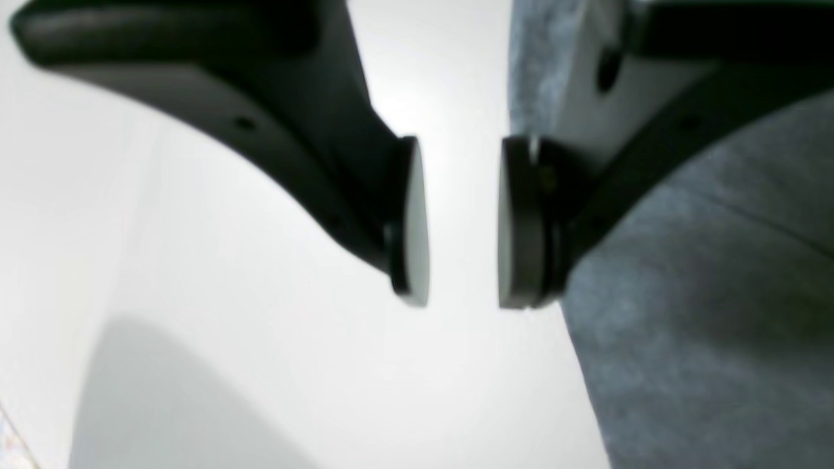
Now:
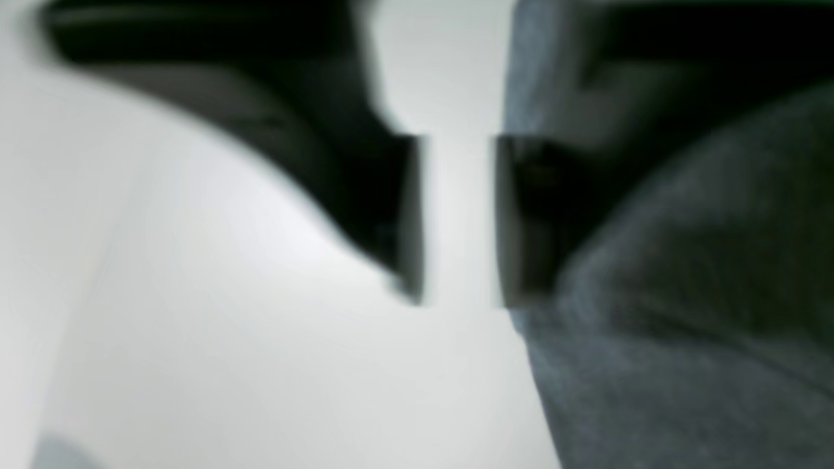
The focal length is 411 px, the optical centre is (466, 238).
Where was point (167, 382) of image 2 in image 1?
[225, 259]
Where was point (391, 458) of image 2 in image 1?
[419, 312]
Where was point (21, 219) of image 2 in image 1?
[71, 123]
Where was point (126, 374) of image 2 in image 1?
[186, 255]
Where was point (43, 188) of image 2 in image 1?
[91, 93]
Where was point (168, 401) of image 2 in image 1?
[227, 275]
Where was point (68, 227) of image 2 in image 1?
[119, 128]
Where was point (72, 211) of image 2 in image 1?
[121, 113]
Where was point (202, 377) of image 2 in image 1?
[255, 253]
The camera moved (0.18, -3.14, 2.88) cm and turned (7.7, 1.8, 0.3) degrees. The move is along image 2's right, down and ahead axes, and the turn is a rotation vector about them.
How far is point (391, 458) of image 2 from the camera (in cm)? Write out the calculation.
Match in image 1: (419, 312)
Lens distortion: small
Corrected for the turn = (419, 312) rotated by (-7.7, -1.8, -0.3) degrees = (405, 372)
Disparity in y = 372 − 458 = -86 px
Pixels from centre = 372 − 238 = 134 px
Depth = (focal length × move down − pixels from centre × move ahead) ÷ disparity = (411 × (-3.14) − 134 × 2.88) ÷ (-86) = (-1290.54 − 385.92) ÷ (-86) = -1676.46 ÷ (-86) = 19.5 cm
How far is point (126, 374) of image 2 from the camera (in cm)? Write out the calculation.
Match in image 1: (186, 255)
Lens distortion: small
Corrected for the turn = (186, 255) rotated by (-7.7, -1.8, -0.3) degrees = (162, 314)
Disparity in y = 314 − 374 = -60 px
Pixels from centre = 314 − 238 = 76 px
Depth = (focal length × move down − pixels from centre × move ahead) ÷ disparity = (411 × (-3.14) − 76 × 2.88) ÷ (-60) = (-1290.54 − 218.88) ÷ (-60) = -1509.42 ÷ (-60) = 25.2 cm
